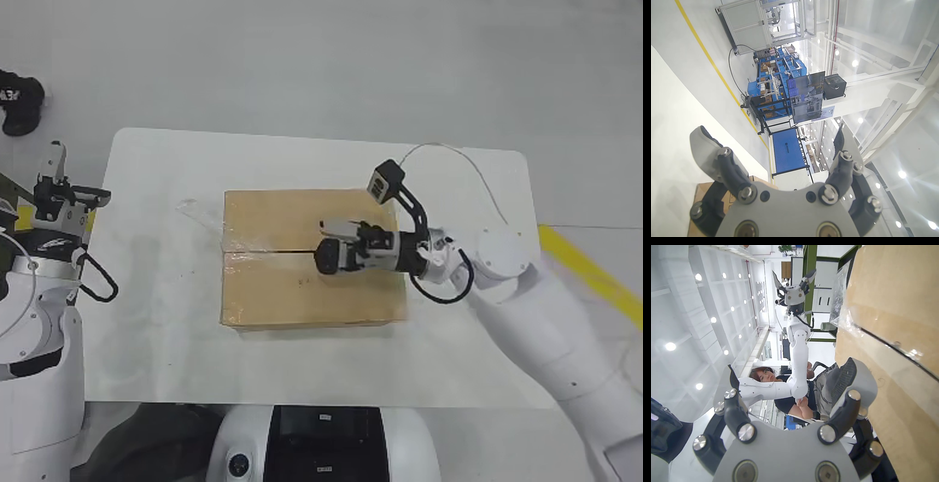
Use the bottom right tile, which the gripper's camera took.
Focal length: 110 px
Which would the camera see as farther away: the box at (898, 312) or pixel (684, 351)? pixel (684, 351)
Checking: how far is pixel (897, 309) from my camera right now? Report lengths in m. ~0.101 m
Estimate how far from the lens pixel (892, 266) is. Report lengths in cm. ~10.0 cm
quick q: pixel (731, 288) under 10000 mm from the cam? yes
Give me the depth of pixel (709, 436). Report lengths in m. ~0.062 m
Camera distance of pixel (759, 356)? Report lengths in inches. ~242.7 in
